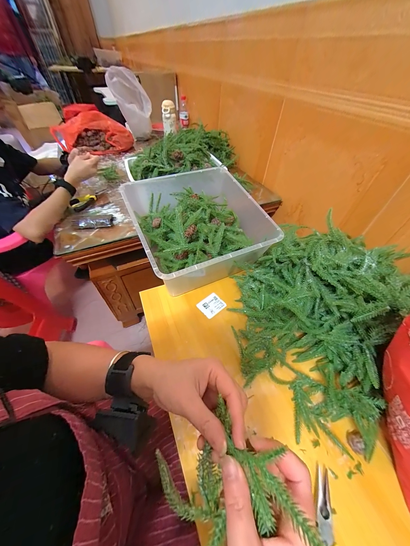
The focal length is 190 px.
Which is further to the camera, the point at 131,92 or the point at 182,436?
the point at 131,92

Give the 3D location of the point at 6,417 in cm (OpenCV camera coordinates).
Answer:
(-16.7, 12.2, 16.1)

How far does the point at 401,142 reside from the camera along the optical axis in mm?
411

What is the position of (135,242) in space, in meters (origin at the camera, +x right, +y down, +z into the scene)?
(-0.216, -0.097, 0.599)

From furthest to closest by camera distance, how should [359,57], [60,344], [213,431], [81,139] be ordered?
[81,139], [359,57], [60,344], [213,431]

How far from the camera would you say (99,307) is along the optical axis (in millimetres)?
1182

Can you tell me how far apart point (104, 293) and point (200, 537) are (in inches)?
26.49

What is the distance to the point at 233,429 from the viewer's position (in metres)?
0.165

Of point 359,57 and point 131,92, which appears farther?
point 131,92

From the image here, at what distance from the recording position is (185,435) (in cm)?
30.6

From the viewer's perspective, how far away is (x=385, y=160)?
446 mm

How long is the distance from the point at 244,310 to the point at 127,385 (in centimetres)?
26.5

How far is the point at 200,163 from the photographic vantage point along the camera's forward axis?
59.8 cm

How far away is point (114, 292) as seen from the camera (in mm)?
745

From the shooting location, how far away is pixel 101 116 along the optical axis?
1085mm

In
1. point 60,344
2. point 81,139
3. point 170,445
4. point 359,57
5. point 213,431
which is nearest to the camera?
point 213,431

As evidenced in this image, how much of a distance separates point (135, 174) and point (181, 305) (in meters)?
0.449

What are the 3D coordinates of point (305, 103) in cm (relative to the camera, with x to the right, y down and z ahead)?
(29.3, -49.3, 55.8)

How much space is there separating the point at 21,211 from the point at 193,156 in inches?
21.09

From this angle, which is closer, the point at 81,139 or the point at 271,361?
the point at 271,361

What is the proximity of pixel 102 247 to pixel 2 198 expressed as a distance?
0.293m

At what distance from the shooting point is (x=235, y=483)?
0.144 meters

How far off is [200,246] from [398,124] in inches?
19.26
